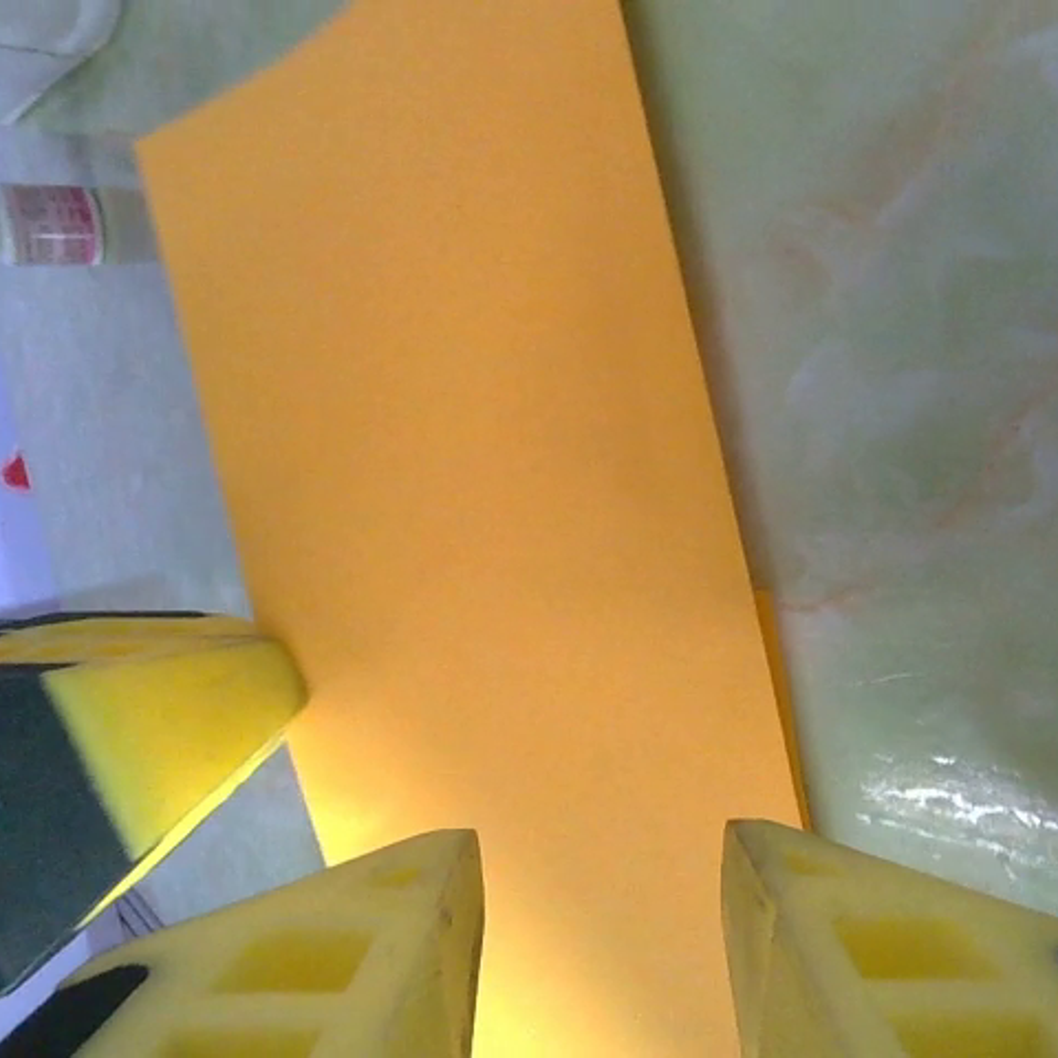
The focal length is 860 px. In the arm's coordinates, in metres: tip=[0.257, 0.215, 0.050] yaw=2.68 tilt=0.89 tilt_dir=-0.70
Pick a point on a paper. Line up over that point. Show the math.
Paper: at (472, 441)
Where the gripper would land: (819, 746)
Error right in the picture ≈ -0.055 m
Error up in the picture ≈ 0.039 m
Picture right, in the arm's axes = (cos(yaw), sin(yaw)) = (cos(2.68), sin(2.68)) = (-0.895, 0.445)
Picture up, in the arm's axes = (-sin(yaw), cos(yaw)) = (-0.445, -0.895)
Move = error right × picture right + error up × picture up = -0.055 × (-0.895, 0.445) + 0.039 × (-0.445, -0.895) = (0.032, -0.059) m
Goal = tip + move = (0.257, 0.215) + (0.032, -0.059) = (0.289, 0.156) m
Distance to move = √(0.032² + (-0.059)²) = 0.067 m
Lined up before the move (within 0.02 m)? 0.067 ≥ 0.02, so no
